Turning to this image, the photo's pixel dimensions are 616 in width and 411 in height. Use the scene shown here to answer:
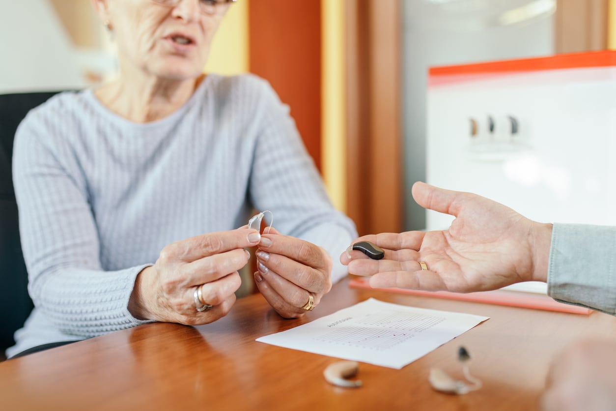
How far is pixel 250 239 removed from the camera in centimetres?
79

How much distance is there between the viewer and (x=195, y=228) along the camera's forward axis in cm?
130

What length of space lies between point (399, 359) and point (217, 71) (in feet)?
5.94

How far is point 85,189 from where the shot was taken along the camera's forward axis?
1215 mm

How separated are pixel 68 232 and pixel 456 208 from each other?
774mm

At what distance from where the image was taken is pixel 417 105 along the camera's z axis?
2281 millimetres

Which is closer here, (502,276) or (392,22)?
(502,276)

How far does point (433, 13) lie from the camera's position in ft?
7.21

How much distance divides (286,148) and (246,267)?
36cm

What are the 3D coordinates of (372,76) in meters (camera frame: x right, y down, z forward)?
(0.29, -0.58, 2.33)

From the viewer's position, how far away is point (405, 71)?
229 cm

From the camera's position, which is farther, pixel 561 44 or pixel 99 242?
pixel 561 44

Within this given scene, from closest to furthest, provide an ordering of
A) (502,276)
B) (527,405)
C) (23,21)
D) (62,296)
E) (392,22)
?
(527,405) < (502,276) < (62,296) < (23,21) < (392,22)

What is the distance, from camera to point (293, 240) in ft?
2.75

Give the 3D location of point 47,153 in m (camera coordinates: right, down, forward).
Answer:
(-0.59, -0.12, 1.17)

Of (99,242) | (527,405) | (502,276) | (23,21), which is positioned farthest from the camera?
(23,21)

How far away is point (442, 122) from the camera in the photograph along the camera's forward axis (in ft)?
3.73

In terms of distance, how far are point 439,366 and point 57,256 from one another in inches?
30.6

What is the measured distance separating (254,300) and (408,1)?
1.75m

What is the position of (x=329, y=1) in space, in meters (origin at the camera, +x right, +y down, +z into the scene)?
(0.10, -0.95, 2.40)

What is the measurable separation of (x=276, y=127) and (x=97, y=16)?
112 centimetres

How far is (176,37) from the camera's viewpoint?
3.91 ft

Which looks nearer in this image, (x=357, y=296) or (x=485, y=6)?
(x=357, y=296)
